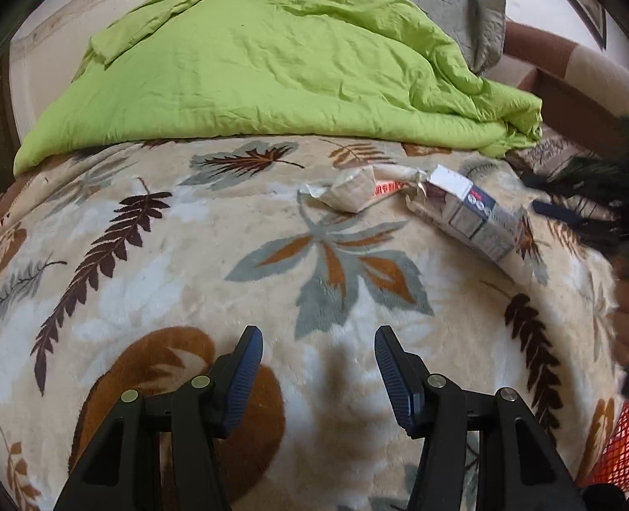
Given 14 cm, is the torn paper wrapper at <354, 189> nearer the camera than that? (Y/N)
N
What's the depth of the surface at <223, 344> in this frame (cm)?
13.8 cm
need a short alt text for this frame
Open gripper facing litter on a bed
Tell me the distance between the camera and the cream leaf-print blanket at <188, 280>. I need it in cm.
16.8 cm
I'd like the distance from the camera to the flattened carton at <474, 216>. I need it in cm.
19.8 cm
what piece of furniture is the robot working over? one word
Bed
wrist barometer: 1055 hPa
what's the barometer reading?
The wrist barometer reads 1055 hPa.
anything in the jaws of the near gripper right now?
No, nothing
